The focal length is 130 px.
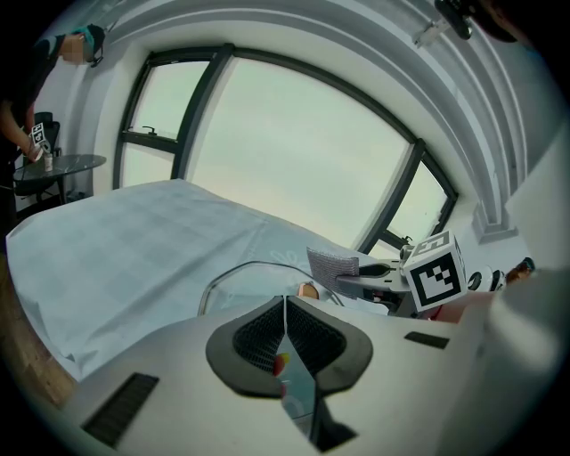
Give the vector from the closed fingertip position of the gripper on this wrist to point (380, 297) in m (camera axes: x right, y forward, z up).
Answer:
(0.134, 0.051, -0.047)

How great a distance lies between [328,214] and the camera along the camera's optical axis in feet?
3.486

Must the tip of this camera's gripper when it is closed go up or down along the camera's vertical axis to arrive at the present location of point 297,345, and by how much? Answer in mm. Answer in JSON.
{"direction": "down", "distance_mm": 39}

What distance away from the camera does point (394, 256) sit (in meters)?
1.193

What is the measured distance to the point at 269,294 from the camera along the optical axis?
0.256 meters

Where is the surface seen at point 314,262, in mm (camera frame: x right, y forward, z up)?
(64, 277, -70)

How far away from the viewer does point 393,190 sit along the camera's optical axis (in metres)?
0.919

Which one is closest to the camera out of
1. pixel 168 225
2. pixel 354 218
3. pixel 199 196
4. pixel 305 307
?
pixel 305 307

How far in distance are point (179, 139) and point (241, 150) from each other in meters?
0.497

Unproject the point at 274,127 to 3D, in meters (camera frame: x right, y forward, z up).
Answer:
(-0.070, 0.821, 0.725)

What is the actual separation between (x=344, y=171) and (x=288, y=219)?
58.2 centimetres

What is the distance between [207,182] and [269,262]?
97.0 cm

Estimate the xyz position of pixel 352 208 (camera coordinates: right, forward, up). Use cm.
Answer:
(56.3, 104.1, 17.1)

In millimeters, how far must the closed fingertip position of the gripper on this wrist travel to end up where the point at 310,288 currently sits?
120

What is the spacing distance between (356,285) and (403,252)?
0.298 ft

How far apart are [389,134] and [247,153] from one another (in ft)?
3.783

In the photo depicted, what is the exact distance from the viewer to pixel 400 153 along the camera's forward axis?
33.04 inches

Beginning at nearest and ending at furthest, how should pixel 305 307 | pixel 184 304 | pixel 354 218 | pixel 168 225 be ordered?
pixel 305 307, pixel 184 304, pixel 168 225, pixel 354 218

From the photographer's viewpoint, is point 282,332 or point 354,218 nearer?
point 282,332

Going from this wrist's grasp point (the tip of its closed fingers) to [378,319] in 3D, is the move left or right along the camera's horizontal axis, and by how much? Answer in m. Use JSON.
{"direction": "right", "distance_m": 0.043}

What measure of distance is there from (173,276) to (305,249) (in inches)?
16.64

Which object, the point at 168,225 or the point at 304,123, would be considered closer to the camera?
the point at 168,225

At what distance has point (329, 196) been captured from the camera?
1007 millimetres

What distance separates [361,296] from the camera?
187 millimetres

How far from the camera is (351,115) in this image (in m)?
0.761

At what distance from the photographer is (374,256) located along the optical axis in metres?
1.177

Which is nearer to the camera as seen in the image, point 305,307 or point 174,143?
point 305,307
